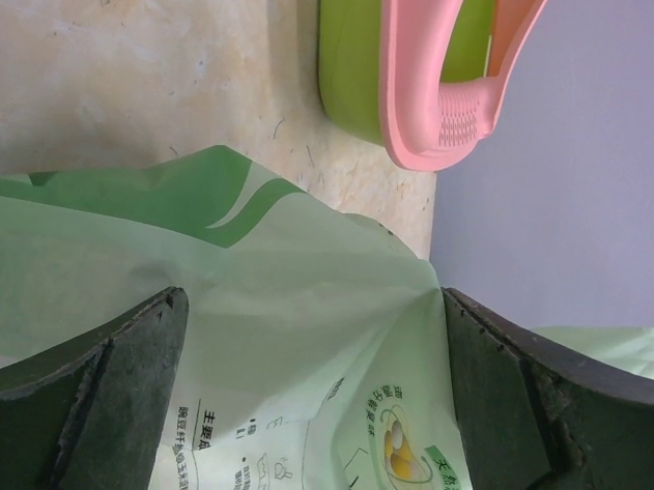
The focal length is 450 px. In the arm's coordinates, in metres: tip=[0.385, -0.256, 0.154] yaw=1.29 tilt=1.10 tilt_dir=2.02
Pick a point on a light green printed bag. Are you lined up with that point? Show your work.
Light green printed bag: at (20, 257)
Where the gripper would land, going straight down: (309, 299)
Offset right in the picture ~ -0.053 m
Offset up in the picture ~ 0.014 m
Picture right, in the arm's axes = (cos(yaw), sin(yaw)) = (cos(1.29), sin(1.29)) = (0.277, 0.961)
Picture up, in the arm's axes = (-sin(yaw), cos(yaw)) = (-0.961, 0.277)
Move = offset right * picture right + offset up * picture up = -0.053 * (0.277, 0.961) + 0.014 * (-0.961, 0.277) = (-0.028, -0.047) m
New position = tip + move = (0.385, -0.256) + (-0.028, -0.047) = (0.357, -0.303) m
Length of the move = sqrt((-0.028)**2 + (-0.047)**2) = 0.055 m
Lined up (within 0.02 m)? 0.055 >= 0.02, so no
